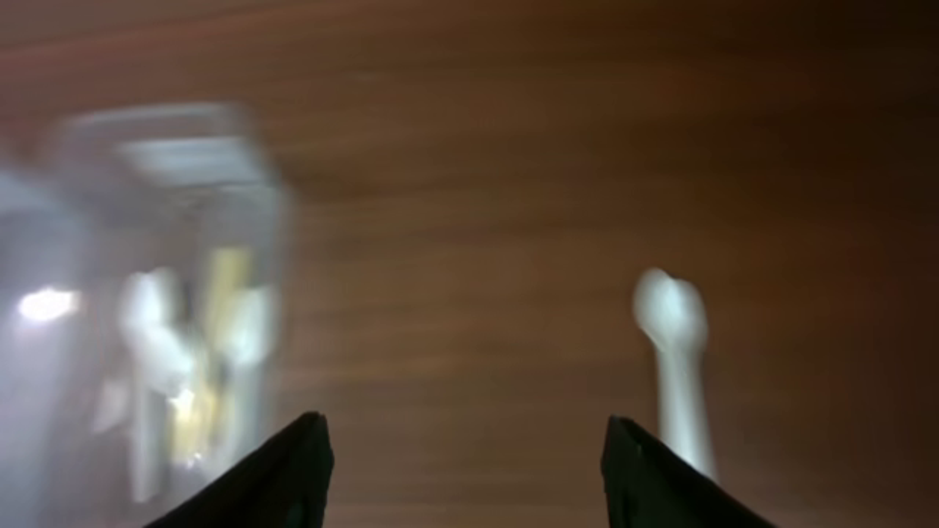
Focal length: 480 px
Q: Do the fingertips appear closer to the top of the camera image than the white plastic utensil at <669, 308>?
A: No.
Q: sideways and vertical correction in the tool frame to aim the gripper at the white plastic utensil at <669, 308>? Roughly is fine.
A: Move 6 inches to the right and 4 inches down.
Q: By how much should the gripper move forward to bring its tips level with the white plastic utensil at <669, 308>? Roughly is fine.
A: 9 inches from the fingertips.
